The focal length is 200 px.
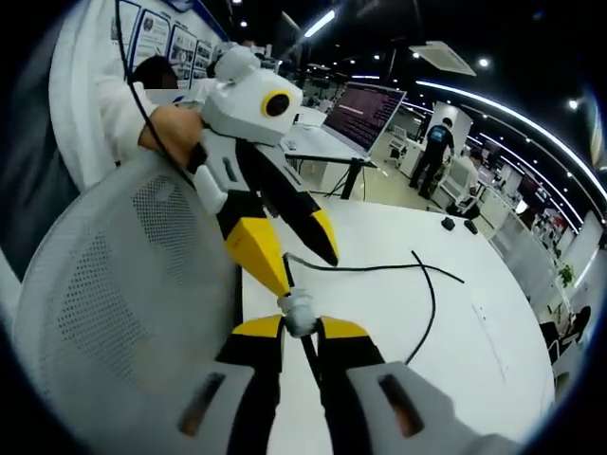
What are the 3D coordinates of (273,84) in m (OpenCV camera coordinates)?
(-0.023, -0.113, 0.125)

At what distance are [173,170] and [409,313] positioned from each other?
472 millimetres

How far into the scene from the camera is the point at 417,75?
11.308 ft

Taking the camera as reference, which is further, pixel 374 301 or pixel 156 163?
pixel 374 301

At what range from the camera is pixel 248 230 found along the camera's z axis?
115 mm

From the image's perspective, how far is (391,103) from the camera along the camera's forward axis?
468mm

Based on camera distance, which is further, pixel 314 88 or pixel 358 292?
pixel 314 88

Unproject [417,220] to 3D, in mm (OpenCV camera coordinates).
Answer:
(433, -36, 672)

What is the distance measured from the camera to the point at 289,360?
0.24m

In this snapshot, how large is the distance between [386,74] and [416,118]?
5841 mm

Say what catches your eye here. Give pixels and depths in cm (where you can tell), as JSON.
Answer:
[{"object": "grey mesh chair", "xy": [115, 303]}, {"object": "white gland", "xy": [296, 309], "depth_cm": 11.5}]

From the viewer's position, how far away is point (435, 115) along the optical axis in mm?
4249

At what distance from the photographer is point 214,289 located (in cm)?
26.6

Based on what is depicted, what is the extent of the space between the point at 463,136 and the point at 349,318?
22.069 ft

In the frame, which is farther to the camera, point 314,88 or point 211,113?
point 314,88

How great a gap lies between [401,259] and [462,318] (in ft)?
0.79

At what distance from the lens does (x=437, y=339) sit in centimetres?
29.6

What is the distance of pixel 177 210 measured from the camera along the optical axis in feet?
0.70
